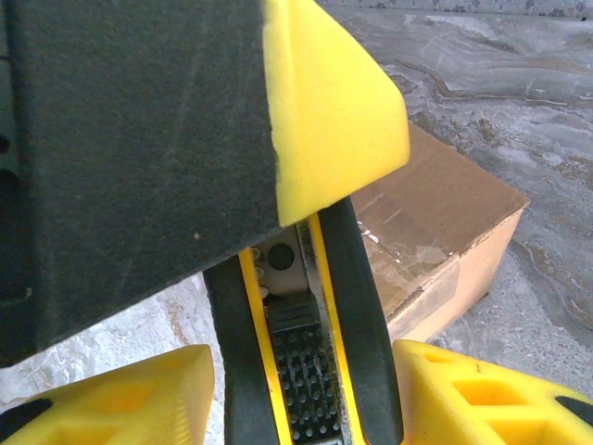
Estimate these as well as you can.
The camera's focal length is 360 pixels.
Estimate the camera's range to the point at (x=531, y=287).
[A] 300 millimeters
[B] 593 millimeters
A
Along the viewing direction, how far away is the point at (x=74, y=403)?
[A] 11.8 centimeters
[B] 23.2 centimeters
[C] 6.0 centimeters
C
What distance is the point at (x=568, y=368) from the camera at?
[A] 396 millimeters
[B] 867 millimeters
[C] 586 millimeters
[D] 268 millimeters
D
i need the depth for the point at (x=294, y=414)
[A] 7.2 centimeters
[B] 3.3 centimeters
A
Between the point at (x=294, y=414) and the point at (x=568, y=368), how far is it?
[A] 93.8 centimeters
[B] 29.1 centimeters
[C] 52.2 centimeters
B
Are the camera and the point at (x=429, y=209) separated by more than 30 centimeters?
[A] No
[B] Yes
A
